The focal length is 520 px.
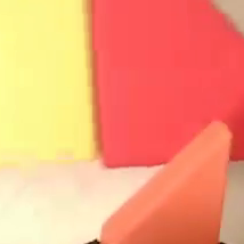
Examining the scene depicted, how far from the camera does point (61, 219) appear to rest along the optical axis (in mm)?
154

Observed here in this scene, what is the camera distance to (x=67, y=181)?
15.0cm

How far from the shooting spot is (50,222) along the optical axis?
15.4 cm

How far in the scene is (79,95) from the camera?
137 millimetres

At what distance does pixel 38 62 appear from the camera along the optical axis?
0.14m

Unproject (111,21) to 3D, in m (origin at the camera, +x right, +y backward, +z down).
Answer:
(-0.003, -0.134, -0.025)

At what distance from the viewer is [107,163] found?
0.14 m

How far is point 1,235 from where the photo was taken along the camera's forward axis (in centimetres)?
15.5

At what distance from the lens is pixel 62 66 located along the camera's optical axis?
13.6 cm

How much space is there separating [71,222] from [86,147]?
28 mm

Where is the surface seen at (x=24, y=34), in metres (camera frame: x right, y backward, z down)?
(-0.024, -0.135, -0.022)

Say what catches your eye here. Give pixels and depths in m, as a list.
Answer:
- yellow triangle [0,75]: 0.137 m
- red triangle [183,64]: 0.135 m

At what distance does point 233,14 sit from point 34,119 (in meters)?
0.06

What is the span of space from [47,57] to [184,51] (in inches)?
1.38
